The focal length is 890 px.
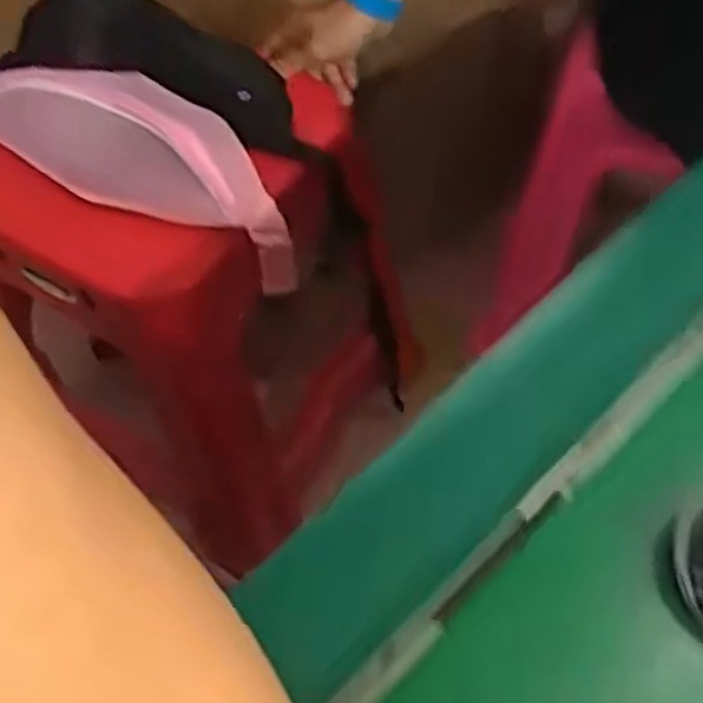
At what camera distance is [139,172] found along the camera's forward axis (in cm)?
73.4

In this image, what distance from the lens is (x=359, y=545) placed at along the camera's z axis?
331mm

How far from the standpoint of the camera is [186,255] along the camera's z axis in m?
0.77

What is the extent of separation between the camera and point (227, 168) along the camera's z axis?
0.72 meters

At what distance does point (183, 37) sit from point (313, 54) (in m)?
0.12

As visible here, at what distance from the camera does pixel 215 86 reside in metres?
0.79

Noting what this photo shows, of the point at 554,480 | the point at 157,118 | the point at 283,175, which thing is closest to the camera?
the point at 554,480

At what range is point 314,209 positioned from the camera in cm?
85.0

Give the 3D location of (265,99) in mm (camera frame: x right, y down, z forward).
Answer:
(-76, -225, 786)

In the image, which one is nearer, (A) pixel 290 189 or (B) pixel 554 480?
(B) pixel 554 480

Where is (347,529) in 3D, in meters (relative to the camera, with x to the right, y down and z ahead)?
(-0.001, 0.065, 0.330)

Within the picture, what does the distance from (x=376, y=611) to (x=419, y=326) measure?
1022 mm

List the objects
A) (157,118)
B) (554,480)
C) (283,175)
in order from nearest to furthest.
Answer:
(554,480)
(157,118)
(283,175)

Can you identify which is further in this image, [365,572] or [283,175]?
[283,175]

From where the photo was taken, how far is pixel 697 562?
29.2cm

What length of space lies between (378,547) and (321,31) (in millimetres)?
616

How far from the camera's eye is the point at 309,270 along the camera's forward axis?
913mm

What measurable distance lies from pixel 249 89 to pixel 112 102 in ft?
0.40

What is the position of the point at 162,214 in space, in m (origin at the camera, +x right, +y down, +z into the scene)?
(-0.158, -0.115, 0.744)

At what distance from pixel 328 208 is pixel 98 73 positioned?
23.9 cm

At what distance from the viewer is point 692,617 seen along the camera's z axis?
291 millimetres

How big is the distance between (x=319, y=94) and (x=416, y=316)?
1.676 feet

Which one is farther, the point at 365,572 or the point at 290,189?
the point at 290,189
